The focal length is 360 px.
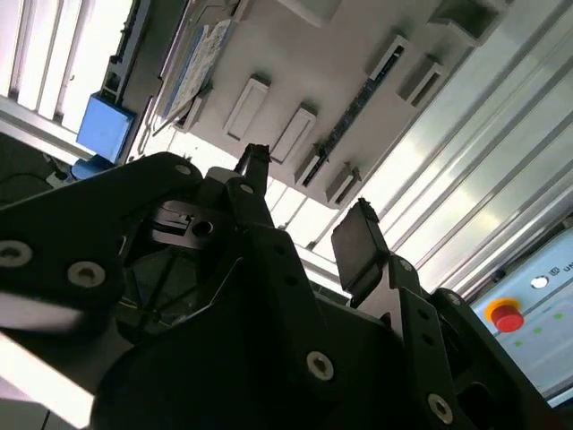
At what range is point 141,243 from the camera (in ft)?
0.31

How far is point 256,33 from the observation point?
275 mm

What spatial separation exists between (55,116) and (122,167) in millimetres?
300

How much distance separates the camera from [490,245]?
38.4 cm

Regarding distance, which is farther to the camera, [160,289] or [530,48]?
[160,289]

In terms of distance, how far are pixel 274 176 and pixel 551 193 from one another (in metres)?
0.28

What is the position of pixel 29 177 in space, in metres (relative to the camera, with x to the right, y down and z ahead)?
(-0.919, -0.128, 1.263)

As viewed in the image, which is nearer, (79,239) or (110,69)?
(79,239)

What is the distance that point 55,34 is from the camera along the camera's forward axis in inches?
11.35

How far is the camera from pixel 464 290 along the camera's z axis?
41.8cm

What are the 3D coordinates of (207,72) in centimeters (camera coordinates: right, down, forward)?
(-5.8, -10.6, 26.5)

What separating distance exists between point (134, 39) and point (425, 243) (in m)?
0.34

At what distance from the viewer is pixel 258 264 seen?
81mm

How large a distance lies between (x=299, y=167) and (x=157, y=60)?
0.19 meters

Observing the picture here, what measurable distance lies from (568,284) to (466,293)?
98 millimetres

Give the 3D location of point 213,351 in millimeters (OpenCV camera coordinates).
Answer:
(-13, 26, 67)

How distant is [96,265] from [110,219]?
1.4 centimetres

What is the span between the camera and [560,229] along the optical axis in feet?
1.22

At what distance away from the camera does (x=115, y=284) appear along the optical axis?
0.06 meters

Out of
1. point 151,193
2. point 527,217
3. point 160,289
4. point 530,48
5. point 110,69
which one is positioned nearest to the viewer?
point 151,193

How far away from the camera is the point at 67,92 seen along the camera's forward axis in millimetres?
313

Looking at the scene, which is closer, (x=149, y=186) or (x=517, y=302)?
(x=149, y=186)

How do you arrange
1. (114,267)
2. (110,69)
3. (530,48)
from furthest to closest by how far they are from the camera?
1. (530,48)
2. (110,69)
3. (114,267)
